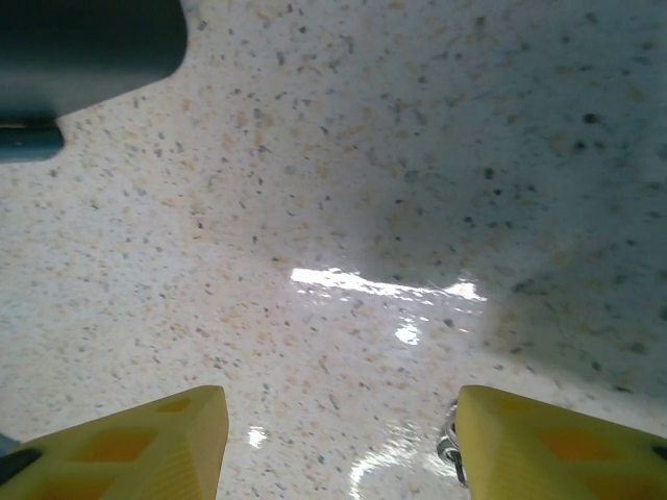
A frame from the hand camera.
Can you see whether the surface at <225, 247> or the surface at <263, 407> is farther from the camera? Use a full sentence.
Of the surface at <225, 247> and the surface at <263, 407>, the one sitting further away is the surface at <263, 407>.
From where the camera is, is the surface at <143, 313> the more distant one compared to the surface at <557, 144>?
yes
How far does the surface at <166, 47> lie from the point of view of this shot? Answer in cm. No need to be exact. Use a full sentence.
The surface at <166, 47> appears at a camera distance of 11 centimeters.
